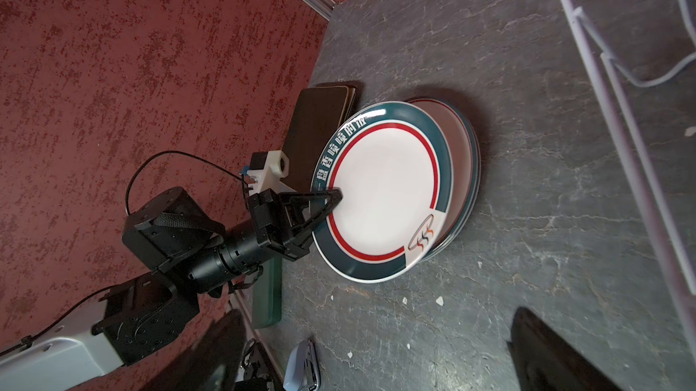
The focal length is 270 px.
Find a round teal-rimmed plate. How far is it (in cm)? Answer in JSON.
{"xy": [384, 158], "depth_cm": 35.0}
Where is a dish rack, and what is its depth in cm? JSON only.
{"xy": [692, 305], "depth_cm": 10.2}
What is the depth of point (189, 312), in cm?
30.9
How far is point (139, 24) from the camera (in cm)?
52.1
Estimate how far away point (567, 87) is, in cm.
25.8
